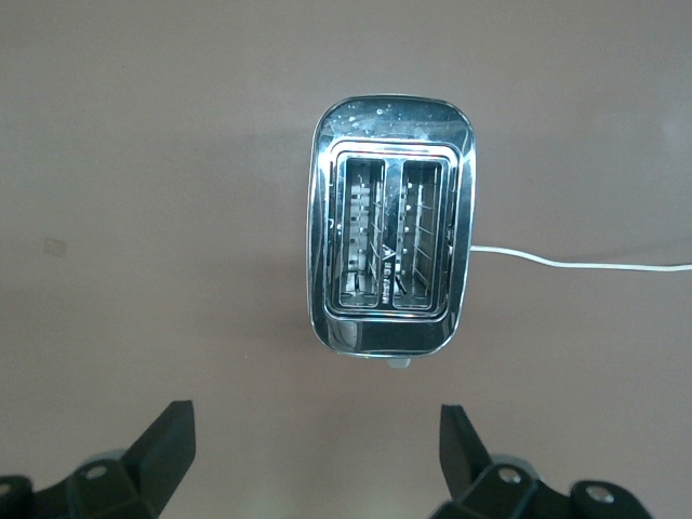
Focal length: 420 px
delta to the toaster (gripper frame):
Right by 54 millimeters, then up by 48 millimeters, then forward by 242 millimeters.
